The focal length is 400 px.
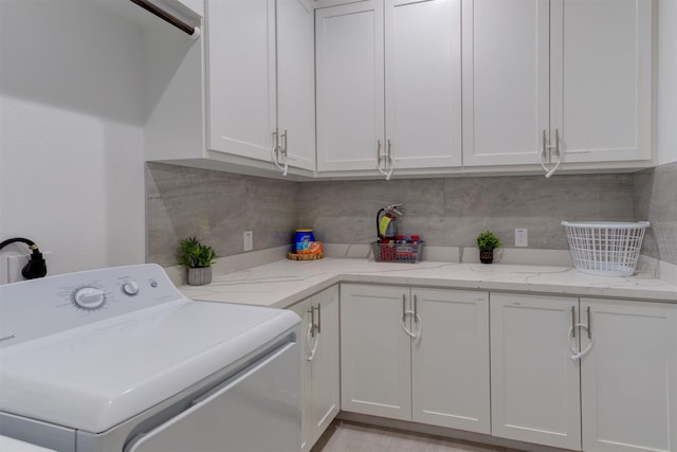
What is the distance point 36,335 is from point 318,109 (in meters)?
1.80

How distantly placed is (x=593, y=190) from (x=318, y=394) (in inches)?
71.7

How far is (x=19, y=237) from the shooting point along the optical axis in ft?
3.64

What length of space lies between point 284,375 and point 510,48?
1.90 m

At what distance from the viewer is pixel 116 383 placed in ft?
2.15

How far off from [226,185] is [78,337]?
1179 millimetres

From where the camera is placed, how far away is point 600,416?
5.57 ft

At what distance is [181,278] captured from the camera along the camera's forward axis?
5.53 feet

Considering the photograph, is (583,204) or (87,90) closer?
(87,90)

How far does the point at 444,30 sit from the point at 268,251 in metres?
1.57

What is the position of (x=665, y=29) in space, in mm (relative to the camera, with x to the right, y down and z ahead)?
(1417, -852, 1723)

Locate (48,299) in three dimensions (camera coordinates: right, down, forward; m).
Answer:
(-0.71, 0.18, 0.98)

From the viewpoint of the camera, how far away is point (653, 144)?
182 centimetres

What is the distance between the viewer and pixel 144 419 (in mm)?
646

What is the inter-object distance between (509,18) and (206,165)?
1651 mm

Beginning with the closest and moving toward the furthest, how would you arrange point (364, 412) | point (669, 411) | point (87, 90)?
point (87, 90) → point (669, 411) → point (364, 412)

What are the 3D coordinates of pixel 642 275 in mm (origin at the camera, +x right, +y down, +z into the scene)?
(1432, 234, 1874)

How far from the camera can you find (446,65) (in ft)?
6.93

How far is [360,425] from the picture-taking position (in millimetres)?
2154

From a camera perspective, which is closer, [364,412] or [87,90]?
[87,90]

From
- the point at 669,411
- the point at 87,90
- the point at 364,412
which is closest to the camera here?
the point at 87,90

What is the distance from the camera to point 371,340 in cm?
203
